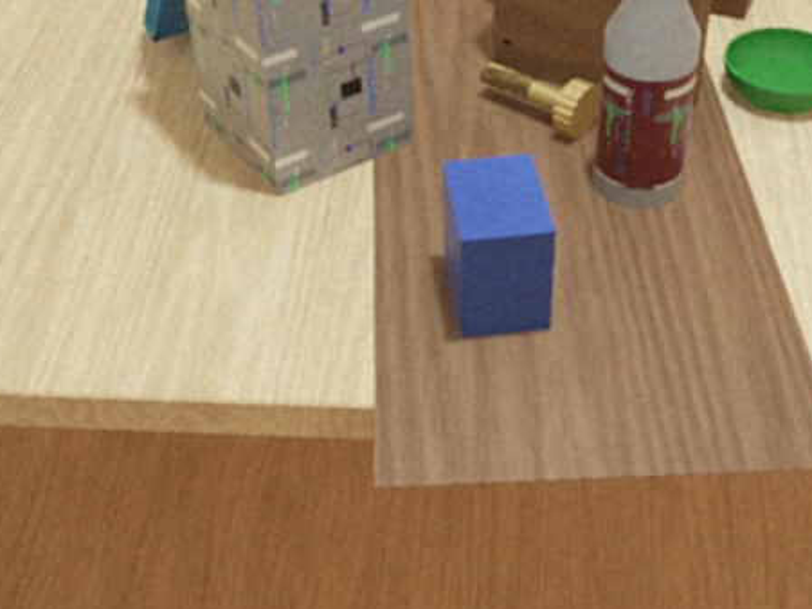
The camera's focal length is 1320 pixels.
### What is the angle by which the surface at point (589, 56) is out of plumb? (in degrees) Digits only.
0

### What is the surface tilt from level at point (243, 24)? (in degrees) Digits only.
90

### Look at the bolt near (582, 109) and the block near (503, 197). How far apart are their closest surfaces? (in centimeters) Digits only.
11.5

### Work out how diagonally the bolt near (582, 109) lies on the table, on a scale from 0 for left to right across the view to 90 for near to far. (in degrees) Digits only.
39

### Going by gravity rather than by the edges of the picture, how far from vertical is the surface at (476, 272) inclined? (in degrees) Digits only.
0

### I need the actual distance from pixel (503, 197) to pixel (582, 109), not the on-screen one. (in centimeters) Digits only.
18.1

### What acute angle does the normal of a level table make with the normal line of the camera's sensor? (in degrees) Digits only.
48

